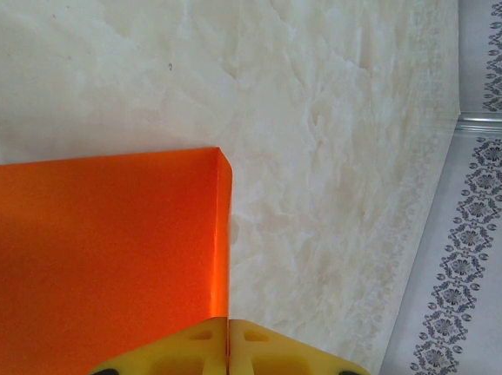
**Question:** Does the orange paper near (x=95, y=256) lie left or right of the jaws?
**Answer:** left

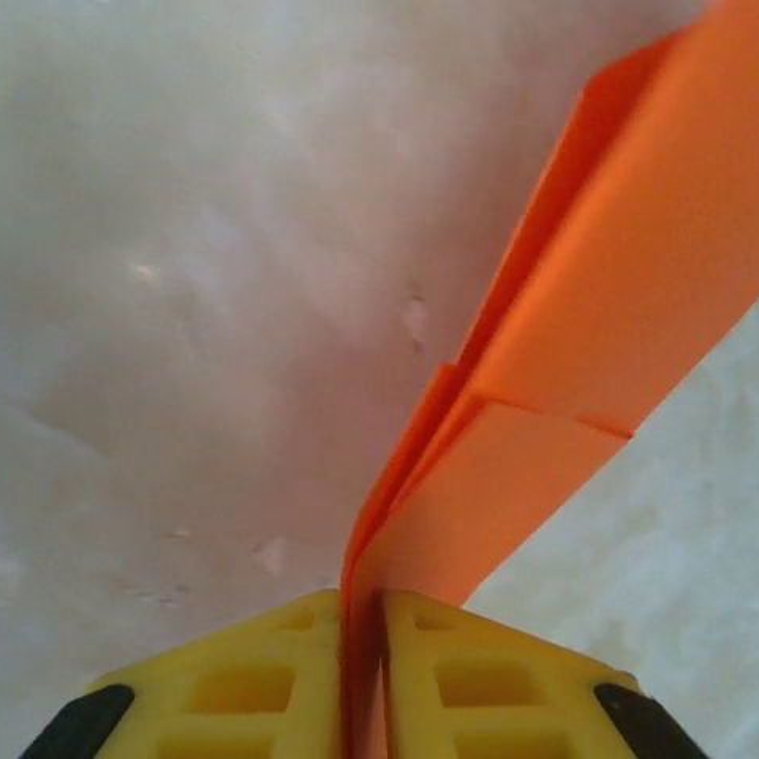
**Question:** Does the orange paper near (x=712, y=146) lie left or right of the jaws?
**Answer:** right

